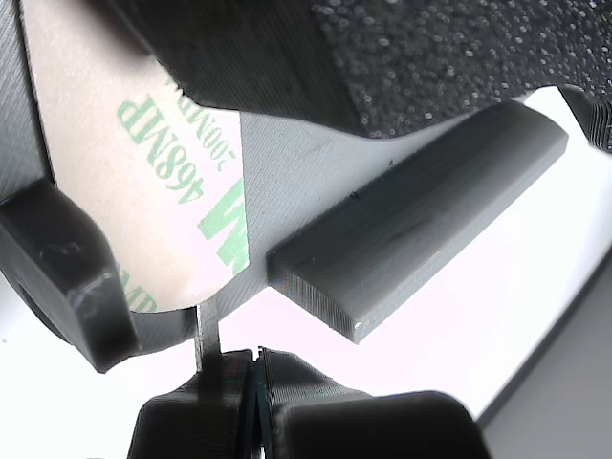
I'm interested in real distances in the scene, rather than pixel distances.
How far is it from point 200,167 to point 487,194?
0.067m

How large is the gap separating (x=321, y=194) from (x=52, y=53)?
6.6cm

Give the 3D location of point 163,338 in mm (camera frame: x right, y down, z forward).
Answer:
(-25, 15, 105)

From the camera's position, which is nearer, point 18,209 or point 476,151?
point 18,209

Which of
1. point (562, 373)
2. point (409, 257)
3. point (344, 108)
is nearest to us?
point (344, 108)

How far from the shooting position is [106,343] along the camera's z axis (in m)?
0.065

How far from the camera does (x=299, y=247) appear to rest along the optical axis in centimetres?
11.8

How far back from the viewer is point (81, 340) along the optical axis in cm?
6.3

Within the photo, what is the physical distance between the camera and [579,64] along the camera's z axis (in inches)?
2.43

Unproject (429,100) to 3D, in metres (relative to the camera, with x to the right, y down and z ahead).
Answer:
(0.011, -0.014, 0.062)

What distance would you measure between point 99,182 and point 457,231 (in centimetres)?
7.2

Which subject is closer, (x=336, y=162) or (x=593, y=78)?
(x=593, y=78)

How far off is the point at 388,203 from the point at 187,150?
0.168 ft

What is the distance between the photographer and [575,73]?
0.207 feet

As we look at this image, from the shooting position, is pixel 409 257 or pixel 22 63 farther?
pixel 409 257

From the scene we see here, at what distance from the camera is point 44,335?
0.099 meters

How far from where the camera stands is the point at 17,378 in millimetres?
98

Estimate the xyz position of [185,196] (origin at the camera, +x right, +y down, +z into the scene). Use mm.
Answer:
(-19, -7, 93)

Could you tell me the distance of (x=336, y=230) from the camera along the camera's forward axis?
122 millimetres

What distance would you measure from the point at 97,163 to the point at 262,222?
0.038 m

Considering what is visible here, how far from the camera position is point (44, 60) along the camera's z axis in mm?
64

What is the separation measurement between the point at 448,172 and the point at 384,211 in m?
0.020

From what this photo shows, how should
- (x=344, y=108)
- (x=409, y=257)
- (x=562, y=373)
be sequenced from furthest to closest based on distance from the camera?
(x=562, y=373)
(x=409, y=257)
(x=344, y=108)
